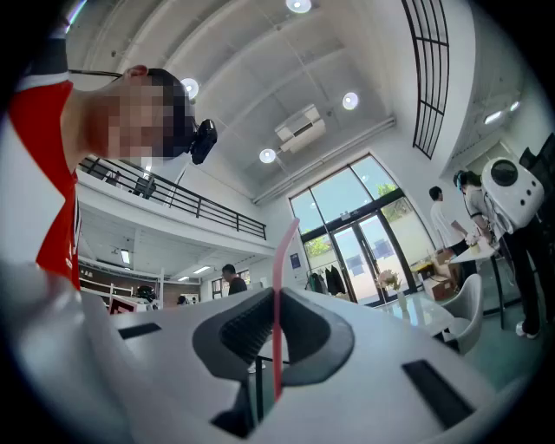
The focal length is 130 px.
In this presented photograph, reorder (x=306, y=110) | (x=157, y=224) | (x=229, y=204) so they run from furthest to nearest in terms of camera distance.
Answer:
(x=229, y=204) > (x=306, y=110) > (x=157, y=224)

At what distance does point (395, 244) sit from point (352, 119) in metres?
4.619

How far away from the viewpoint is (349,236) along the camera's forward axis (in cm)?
360.4

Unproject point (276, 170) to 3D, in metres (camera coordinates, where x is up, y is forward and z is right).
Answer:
(2.264, 5.508, -0.145)

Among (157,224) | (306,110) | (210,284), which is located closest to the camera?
(157,224)

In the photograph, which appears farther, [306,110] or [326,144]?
[326,144]

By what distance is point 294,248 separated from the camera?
4109 millimetres

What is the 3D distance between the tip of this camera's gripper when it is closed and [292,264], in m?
4.084

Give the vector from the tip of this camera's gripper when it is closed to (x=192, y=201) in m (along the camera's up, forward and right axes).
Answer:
(0.585, 2.934, -2.258)

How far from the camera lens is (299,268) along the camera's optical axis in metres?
3.800

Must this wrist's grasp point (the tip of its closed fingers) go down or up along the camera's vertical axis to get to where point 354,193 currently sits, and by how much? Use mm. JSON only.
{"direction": "up", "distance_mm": 973}

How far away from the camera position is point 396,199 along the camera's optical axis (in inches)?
119.97

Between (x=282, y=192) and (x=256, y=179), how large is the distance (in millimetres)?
1510

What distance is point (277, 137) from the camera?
431.6 cm

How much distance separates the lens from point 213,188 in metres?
4.010

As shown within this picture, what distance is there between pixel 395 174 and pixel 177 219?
5.755 metres

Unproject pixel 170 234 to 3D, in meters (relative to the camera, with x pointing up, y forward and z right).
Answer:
(-0.259, 2.213, -2.228)

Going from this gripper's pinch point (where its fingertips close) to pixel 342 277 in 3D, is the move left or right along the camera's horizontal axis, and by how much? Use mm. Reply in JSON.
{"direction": "right", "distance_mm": 1770}

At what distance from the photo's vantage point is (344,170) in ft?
14.170

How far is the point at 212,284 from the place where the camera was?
20.248 ft

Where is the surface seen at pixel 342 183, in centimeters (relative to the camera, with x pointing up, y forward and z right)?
(135.2, 422.7, 222.5)

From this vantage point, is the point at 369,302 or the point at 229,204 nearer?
the point at 369,302

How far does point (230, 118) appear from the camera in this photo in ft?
11.423

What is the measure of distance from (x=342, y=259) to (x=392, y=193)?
2474 millimetres

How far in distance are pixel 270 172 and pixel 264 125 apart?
6.523 ft

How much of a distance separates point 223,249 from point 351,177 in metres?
4.672
